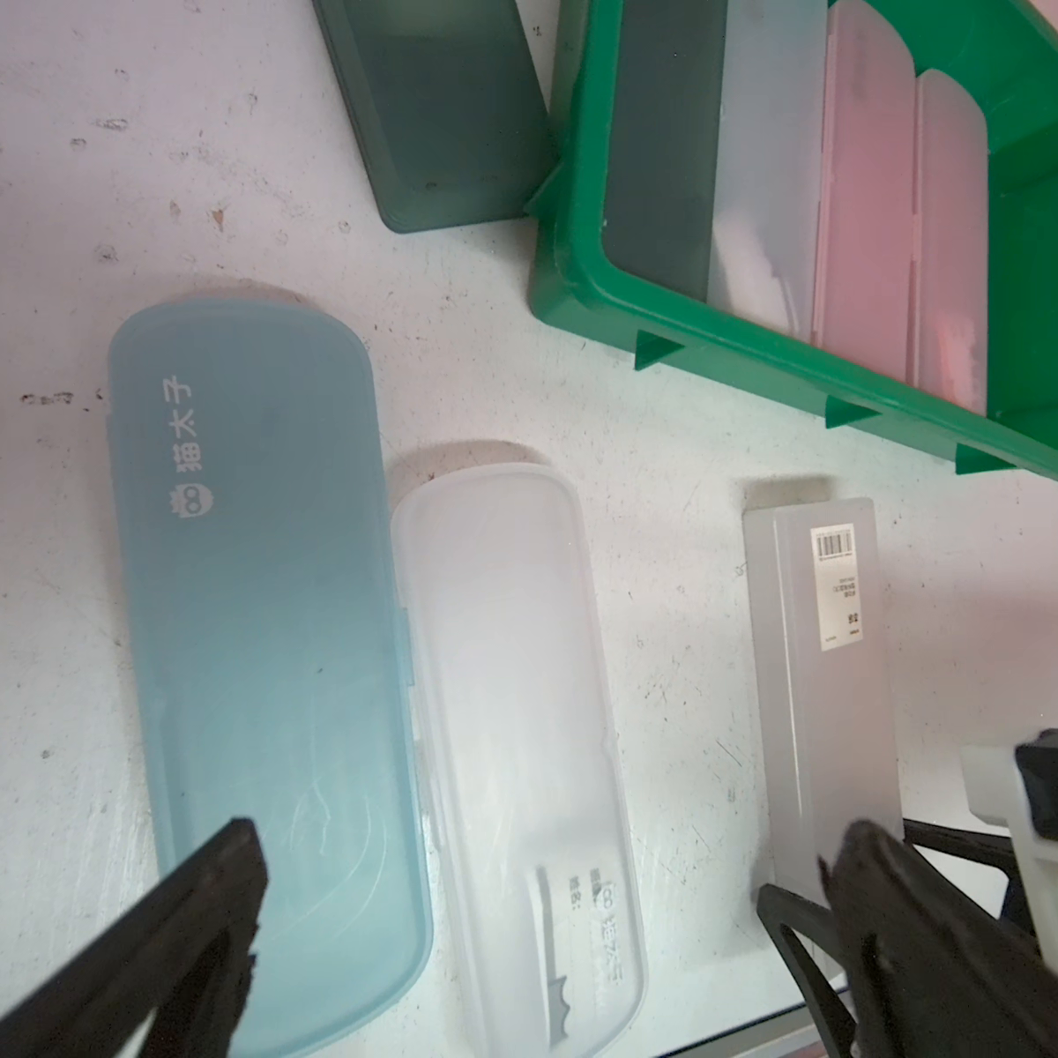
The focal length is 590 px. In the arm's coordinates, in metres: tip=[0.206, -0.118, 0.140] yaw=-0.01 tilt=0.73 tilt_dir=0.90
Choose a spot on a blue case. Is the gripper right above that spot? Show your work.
Blue case: at (270, 655)
Going straight down, the gripper lands at: (379, 709)
Gap right in the picture ≈ -0.034 m
Gap up in the picture ≈ 0.020 m
Picture right, in the arm's axes = (cos(yaw), sin(yaw)) = (cos(-0.01), sin(-0.01)) = (1.000, -0.010)
Picture up, in the arm's axes = (-sin(yaw), cos(yaw)) = (0.010, 1.000)
Move = gap right × picture right + gap up × picture up = -0.034 × (1.000, -0.010) + 0.020 × (0.010, 1.000) = (-0.034, 0.020) m
New position = tip + move = (0.206, -0.118) + (-0.034, 0.020) = (0.172, -0.098) m
Length of the move = √((-0.034)² + 0.020²) = 0.039 m
Lined up (within 0.02 m)? 0.039 ≥ 0.02, so no
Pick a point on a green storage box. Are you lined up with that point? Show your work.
Green storage box: at (634, 104)
Going straight down, the gripper lands at: (379, 709)
Gap right in the picture ≈ 0.092 m
Gap up in the picture ≈ 0.217 m
Picture right, in the arm's axes = (cos(yaw), sin(yaw)) = (cos(-0.01), sin(-0.01)) = (1.000, -0.010)
Picture up, in the arm's axes = (-sin(yaw), cos(yaw)) = (0.010, 1.000)
Move = gap right × picture right + gap up × picture up = 0.092 × (1.000, -0.010) + 0.217 × (0.010, 1.000) = (0.094, 0.216) m
New position = tip + move = (0.206, -0.118) + (0.094, 0.216) = (0.300, 0.098) m
Length of the move = √(0.094² + 0.216²) = 0.236 m
Lined up (within 0.02 m)? 0.236 ≥ 0.02, so no
